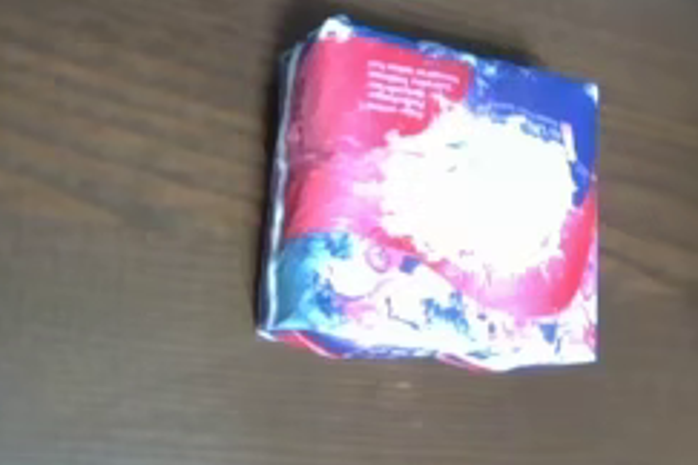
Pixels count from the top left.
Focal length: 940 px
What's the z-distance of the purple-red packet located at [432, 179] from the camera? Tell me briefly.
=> The distance from the camera to the purple-red packet located at [432, 179] is 13.6 in.
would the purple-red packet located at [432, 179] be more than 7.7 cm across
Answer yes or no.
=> Yes
